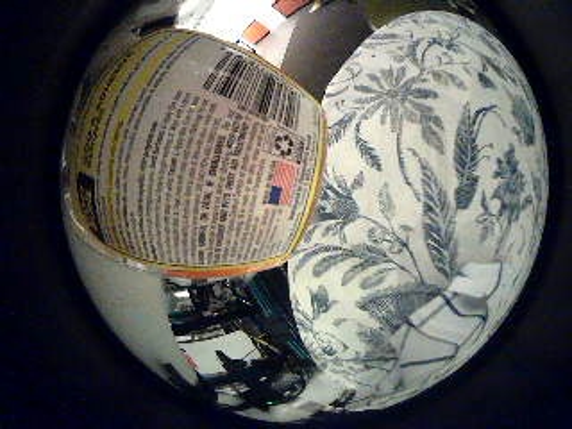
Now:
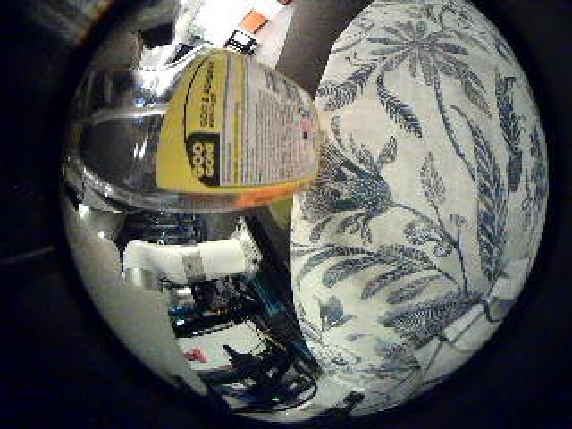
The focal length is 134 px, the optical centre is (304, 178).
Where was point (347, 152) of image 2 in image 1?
[331, 180]
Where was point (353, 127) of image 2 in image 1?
[335, 162]
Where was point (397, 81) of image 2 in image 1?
[370, 128]
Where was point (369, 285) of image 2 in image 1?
[346, 274]
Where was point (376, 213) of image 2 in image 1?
[348, 222]
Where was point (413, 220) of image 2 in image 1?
[373, 227]
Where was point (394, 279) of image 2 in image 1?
[363, 269]
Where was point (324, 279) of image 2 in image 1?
[313, 271]
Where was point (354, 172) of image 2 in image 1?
[335, 193]
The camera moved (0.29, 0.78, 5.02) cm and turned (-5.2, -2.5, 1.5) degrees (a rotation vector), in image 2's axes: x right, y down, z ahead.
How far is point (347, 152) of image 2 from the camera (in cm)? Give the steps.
Same point in image 1: (331, 180)
Lens distortion: small
Corrected for the turn = (331, 180) rotated by (5.2, 2.5, -1.5) degrees = (337, 167)
Shift in y = 167 - 152 = 15 px
Pixels from centre = 167 - 178 = -11 px
Depth = (focal length * move down - pixels from centre * move ahead) / shift = (134 * 0.78 - (-11) * 5.02) / 15 = (104.52 - (-55.22)) / 15 = 159.74 / 15 = 10.6 cm
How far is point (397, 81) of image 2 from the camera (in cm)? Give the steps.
Same point in image 1: (370, 128)
Lens distortion: too large to triangulate
Estimated depth ~ 8.0 cm
